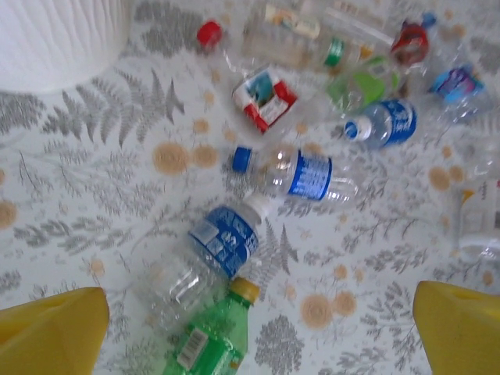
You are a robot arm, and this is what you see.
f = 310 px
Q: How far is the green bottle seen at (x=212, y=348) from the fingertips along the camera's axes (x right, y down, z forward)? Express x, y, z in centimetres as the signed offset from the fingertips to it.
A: (-3.7, 10.6, 17.1)
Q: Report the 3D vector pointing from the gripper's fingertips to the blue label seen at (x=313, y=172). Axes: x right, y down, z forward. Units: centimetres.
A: (6.7, -5.2, 24.8)
